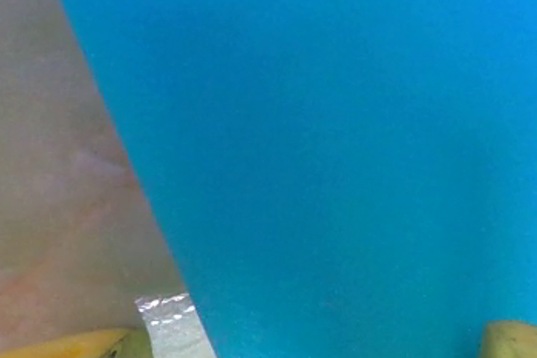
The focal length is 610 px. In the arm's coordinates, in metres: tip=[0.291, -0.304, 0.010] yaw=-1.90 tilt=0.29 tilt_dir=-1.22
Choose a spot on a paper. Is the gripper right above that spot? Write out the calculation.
Paper: pixel (423, 60)
Where the gripper would land: (307, 311)
Error right in the image ≈ 0.015 m
Error up in the image ≈ 0.041 m
Image right, in the arm's axes = (cos(yaw), sin(yaw)) = (cos(-1.90), sin(-1.90)) = (-0.323, -0.946)
Image up, in the arm's axes = (-sin(yaw), cos(yaw)) = (0.946, -0.323)
Move = error right × image right + error up × image up = 0.015 × (-0.323, -0.946) + 0.041 × (0.946, -0.323) = (0.034, -0.027) m
Target = tip + move = (0.291, -0.304) + (0.034, -0.027) = (0.325, -0.331) m
Length of the move = √(0.034² + (-0.027)²) = 0.043 m
Lined up (within 0.02 m)? 0.043 ≥ 0.02, so no
